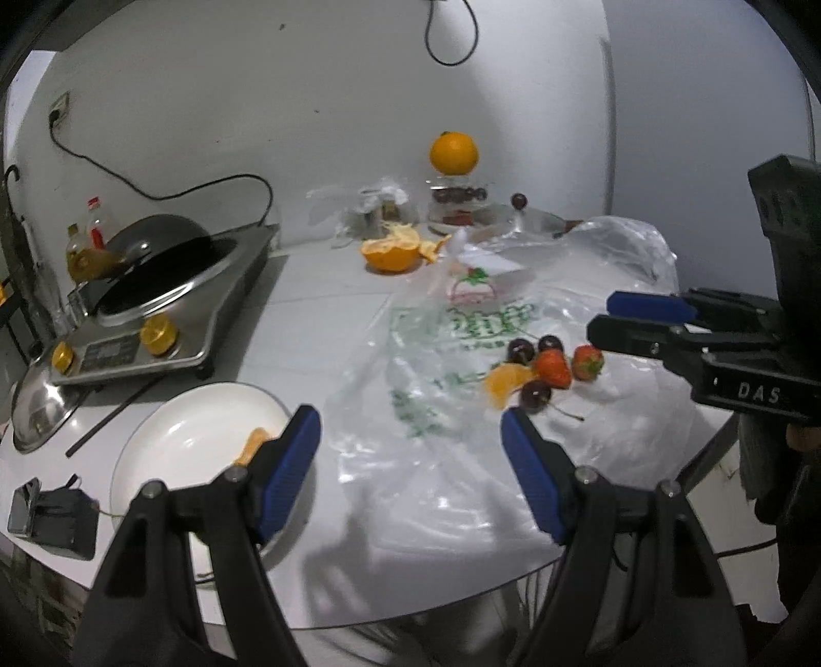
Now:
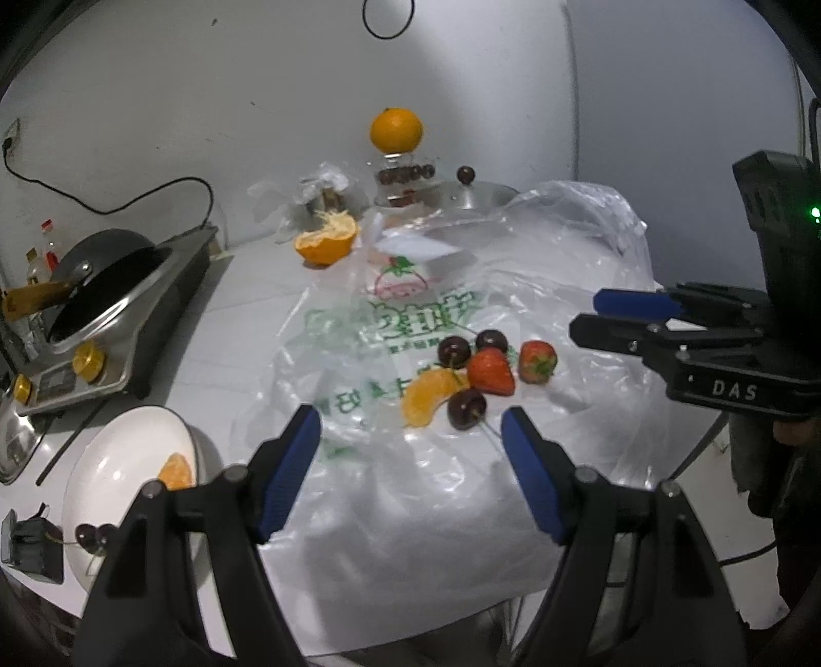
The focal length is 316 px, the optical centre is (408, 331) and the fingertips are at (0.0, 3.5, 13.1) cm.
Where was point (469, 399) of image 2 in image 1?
[539, 388]
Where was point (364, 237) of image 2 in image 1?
[448, 248]
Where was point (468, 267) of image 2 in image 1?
[528, 283]
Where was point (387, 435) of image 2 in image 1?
[472, 415]
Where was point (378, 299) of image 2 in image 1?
[451, 305]
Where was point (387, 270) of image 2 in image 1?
[463, 279]
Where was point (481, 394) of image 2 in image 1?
[547, 385]
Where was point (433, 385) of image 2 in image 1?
[507, 376]
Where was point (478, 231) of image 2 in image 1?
[543, 253]
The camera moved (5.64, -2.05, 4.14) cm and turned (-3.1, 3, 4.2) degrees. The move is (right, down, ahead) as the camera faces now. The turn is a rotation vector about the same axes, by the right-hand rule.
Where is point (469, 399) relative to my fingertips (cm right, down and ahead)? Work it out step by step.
Match in image 1: (539, 388)
Lens distortion: too large to triangulate
Estimated depth ≈ 20.4 cm
Right of the camera ≈ 4.1 cm
Down from the camera ≈ 4.5 cm
From the fingertips = (right, down, depth) - fingertips = (4.1, 4.5, 20.4) - (0.0, 3.5, 13.1) = (4.1, 1.0, 7.3) cm
Would the fingertips close on that exact spot? no
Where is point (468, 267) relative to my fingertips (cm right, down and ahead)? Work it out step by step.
Match in image 1: (528, 283)
Lens distortion: too large to triangulate
Estimated depth ≈ 30.4 cm
Right of the camera ≈ 5.9 cm
Down from the camera ≈ -6.4 cm
From the fingertips = (right, down, depth) - fingertips = (5.9, -6.4, 30.4) - (0.0, 3.5, 13.1) = (5.9, -9.9, 17.3) cm
Would the fingertips close on that exact spot? no
